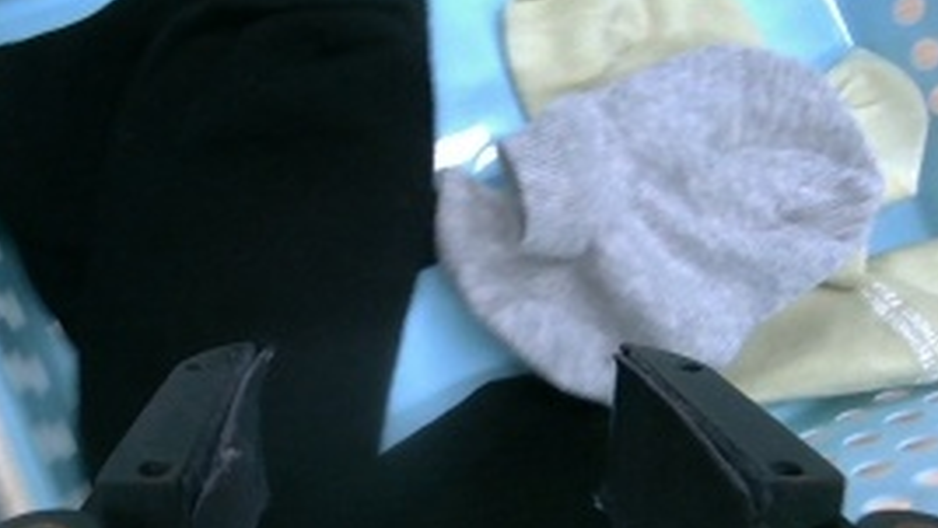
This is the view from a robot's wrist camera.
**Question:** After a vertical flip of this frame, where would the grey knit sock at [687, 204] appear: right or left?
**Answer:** right

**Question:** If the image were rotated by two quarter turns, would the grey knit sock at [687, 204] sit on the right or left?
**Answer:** left

